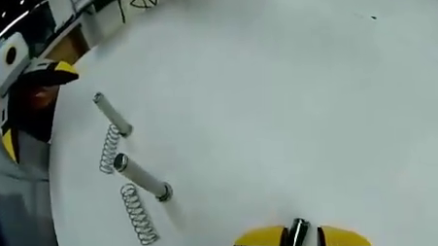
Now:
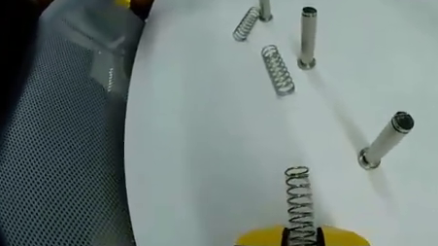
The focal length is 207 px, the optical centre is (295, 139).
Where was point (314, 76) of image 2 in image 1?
[174, 212]
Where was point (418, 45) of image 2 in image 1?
[303, 96]
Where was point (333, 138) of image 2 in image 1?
out of view
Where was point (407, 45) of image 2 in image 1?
[286, 105]
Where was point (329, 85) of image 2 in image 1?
[191, 220]
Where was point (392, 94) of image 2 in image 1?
[266, 206]
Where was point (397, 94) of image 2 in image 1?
[273, 203]
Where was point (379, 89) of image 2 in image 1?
[248, 206]
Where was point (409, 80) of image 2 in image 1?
[289, 169]
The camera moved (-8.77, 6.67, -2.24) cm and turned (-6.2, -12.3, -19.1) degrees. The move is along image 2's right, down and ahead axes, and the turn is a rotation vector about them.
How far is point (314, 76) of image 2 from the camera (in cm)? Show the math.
Same point in image 1: (174, 212)
Lens distortion: too large to triangulate
Depth ≈ 17.3 cm
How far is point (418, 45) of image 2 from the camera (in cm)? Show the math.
Same point in image 1: (303, 96)
Lens distortion: too large to triangulate
Depth ≈ 20.1 cm
